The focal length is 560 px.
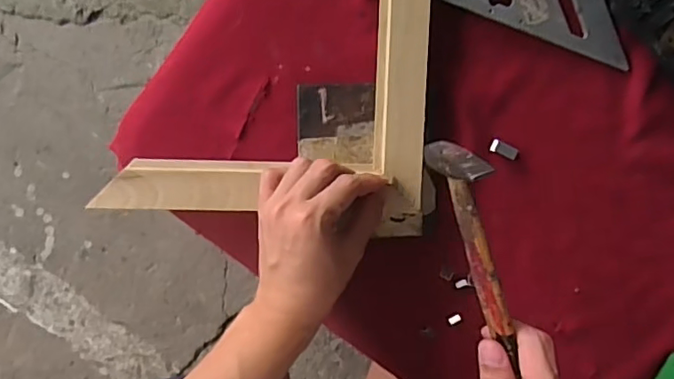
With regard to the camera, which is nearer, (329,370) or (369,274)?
(369,274)

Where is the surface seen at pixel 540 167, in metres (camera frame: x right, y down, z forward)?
(0.173, -0.020, 0.487)

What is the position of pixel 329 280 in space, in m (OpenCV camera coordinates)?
(-0.007, 0.064, 0.402)

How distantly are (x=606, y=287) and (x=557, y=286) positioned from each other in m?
0.05

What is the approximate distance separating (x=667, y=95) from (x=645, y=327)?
206mm

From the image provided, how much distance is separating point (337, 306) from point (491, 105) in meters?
0.22

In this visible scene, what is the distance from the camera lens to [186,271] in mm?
1213

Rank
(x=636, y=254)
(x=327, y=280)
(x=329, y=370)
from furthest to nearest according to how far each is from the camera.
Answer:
1. (x=329, y=370)
2. (x=636, y=254)
3. (x=327, y=280)

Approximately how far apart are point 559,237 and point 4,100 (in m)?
1.11

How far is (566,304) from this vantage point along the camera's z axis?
19.91 inches

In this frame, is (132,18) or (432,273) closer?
(432,273)

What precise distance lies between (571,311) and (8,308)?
1159 millimetres

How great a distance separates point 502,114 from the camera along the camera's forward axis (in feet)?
1.57

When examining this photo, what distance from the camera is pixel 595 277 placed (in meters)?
0.51

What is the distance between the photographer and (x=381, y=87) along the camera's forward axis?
0.45 meters

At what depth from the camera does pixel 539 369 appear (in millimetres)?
356

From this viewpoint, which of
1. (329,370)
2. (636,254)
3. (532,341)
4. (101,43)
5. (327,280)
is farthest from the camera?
(329,370)

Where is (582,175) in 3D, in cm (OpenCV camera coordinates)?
(21.1, -1.3, 49.2)

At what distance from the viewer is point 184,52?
45.2 cm

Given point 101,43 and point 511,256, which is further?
point 101,43

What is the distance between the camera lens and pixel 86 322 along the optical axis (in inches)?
47.81

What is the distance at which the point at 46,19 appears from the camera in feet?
3.70

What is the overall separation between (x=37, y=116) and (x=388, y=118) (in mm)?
971
